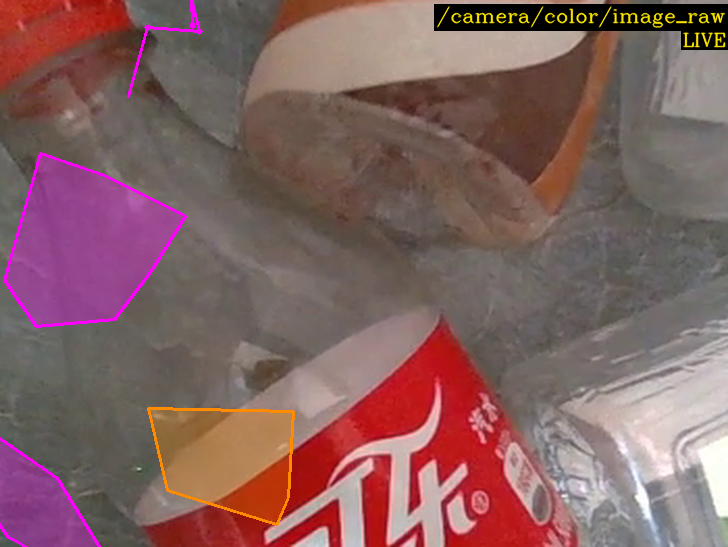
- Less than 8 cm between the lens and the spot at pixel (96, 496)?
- No
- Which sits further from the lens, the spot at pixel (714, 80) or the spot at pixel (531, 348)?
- The spot at pixel (531, 348)
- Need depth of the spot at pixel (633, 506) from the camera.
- Roughly 13.2 cm
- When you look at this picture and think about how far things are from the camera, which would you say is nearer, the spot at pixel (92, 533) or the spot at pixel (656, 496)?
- The spot at pixel (656, 496)
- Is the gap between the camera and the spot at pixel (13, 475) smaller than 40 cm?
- Yes
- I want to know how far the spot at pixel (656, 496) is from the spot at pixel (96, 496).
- Roughly 10.7 cm
